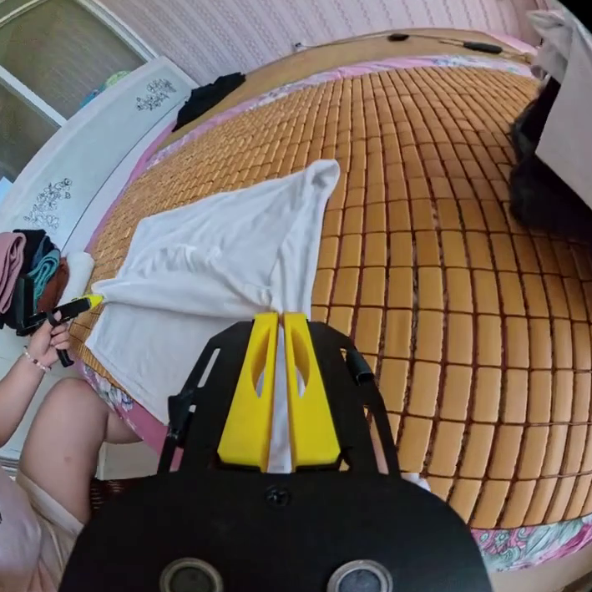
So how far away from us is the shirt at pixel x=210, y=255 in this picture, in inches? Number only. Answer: 10.8
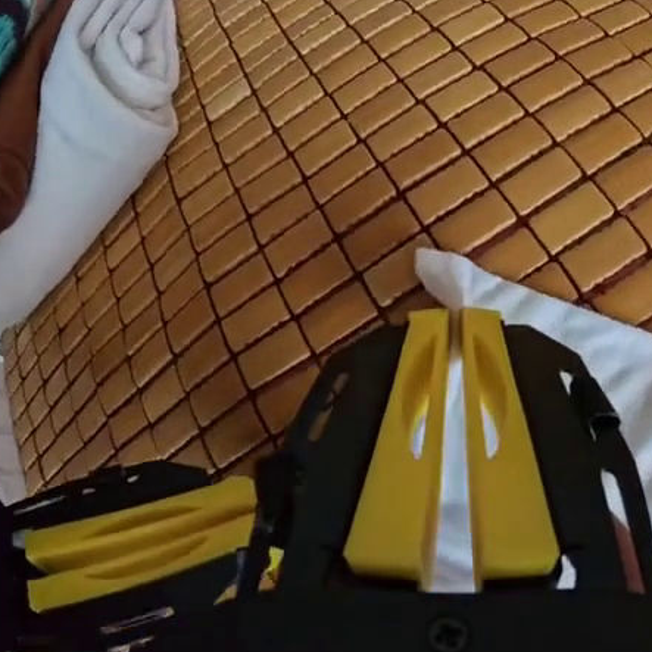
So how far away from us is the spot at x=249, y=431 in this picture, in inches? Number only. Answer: 7.9
